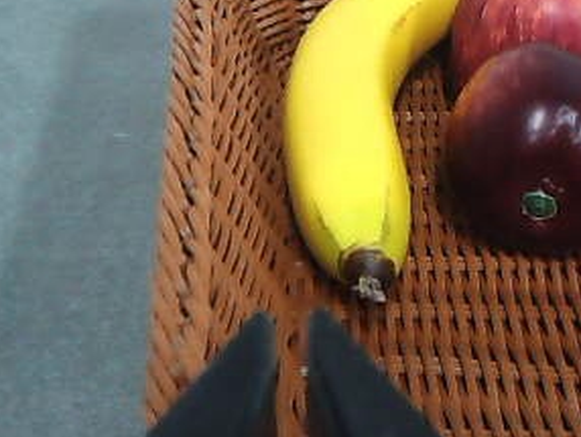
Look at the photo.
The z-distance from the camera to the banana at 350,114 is 30 centimeters.
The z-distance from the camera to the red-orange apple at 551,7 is 32 centimeters.
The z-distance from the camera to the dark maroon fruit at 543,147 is 28 centimeters.
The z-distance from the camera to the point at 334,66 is 32 centimeters.
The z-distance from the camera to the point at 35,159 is 36 centimeters.
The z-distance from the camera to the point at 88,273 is 31 centimeters.
